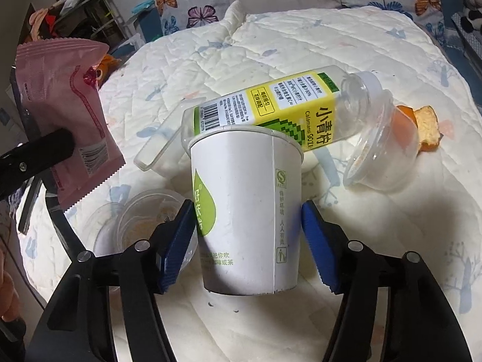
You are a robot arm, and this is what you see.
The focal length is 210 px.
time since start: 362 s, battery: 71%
Report the depth value at the orange food scrap located at column 421, row 127. [centimetres] Round it.
~13cm
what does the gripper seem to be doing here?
picking up a paper cup
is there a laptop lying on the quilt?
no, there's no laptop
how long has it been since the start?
362 s
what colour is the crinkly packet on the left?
the packet is pink.
Which is closer: the yellow-labelled plastic bottle located at column 280, row 106, the white paper cup located at column 246, row 213?
The white paper cup
Would the white paper cup located at column 246, row 213 make it through a 7cm-wide passage? (Y/N)
Y
